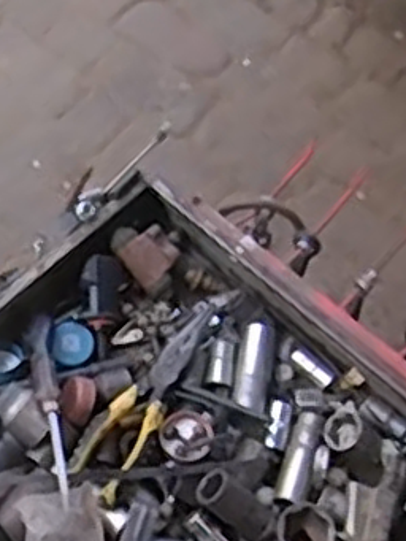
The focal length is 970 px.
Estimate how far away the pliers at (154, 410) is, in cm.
76.8
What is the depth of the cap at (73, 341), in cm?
80.5
